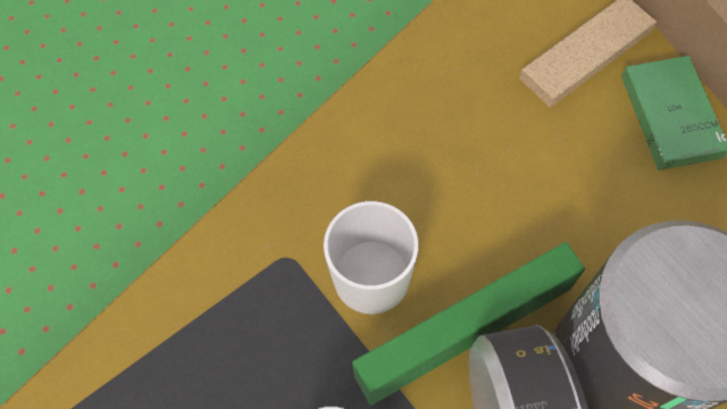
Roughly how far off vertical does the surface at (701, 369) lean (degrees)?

Roughly 90°

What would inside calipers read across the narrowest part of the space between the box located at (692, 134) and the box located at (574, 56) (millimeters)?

Roughly 11mm

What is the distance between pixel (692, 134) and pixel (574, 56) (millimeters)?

Roughly 82mm

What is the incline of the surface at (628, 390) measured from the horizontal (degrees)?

Roughly 90°

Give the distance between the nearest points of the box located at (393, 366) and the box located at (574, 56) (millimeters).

Roughly 100mm

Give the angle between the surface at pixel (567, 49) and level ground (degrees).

Roughly 0°

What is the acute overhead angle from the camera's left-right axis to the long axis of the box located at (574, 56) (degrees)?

Roughly 39°

